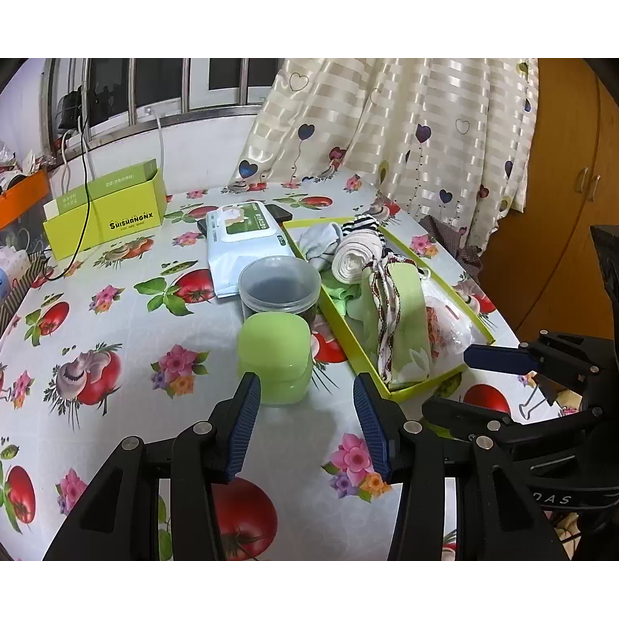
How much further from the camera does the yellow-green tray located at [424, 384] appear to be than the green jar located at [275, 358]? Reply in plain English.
Depth-wise, the yellow-green tray located at [424, 384] exceeds the green jar located at [275, 358] by 3.2 centimeters.
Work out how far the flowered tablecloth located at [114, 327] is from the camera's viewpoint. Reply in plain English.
From where the picture was taken, the flowered tablecloth located at [114, 327] is about 22.4 centimeters away.
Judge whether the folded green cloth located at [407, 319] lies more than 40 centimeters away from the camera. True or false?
false
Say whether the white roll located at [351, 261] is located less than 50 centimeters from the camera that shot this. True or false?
true
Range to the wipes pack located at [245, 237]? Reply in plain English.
The wipes pack located at [245, 237] is at a depth of 25.4 centimeters.
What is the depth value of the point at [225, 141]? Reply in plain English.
The distance from the camera to the point at [225, 141] comes out to 48.6 centimeters.
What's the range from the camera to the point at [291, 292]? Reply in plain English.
The point at [291, 292] has a depth from the camera of 20.7 centimeters.
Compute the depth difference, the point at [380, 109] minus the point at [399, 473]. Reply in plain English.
Taking the point at [399, 473] as the reference, the point at [380, 109] is farther away by 43.0 centimeters.
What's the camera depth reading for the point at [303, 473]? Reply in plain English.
From the viewpoint of this photo, the point at [303, 473] is 15.1 centimeters away.
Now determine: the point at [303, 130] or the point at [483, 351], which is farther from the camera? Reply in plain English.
Of the point at [303, 130] and the point at [483, 351], the camera is farther from the point at [303, 130].
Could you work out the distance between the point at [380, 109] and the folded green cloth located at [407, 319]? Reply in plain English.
The folded green cloth located at [407, 319] lies at a distance from the point at [380, 109] of about 62.6 centimeters.
